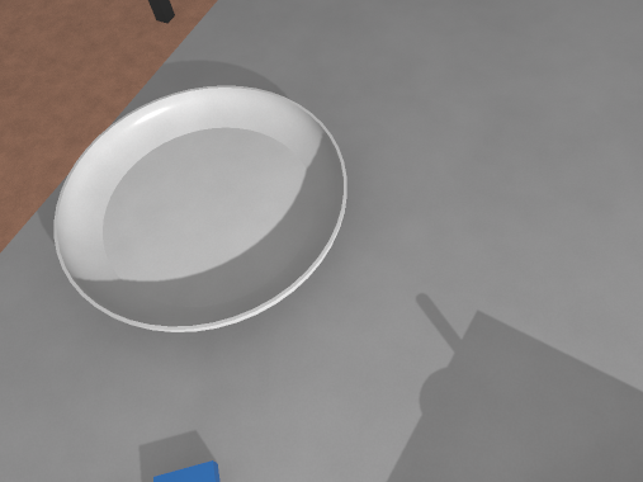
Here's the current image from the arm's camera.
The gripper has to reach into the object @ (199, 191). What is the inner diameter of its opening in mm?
136
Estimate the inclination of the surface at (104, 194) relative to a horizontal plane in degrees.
21
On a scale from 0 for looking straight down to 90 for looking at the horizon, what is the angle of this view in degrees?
31
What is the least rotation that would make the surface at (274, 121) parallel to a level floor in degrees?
30
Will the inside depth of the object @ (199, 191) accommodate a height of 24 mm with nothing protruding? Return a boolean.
False
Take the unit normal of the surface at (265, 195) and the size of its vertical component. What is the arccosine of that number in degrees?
0
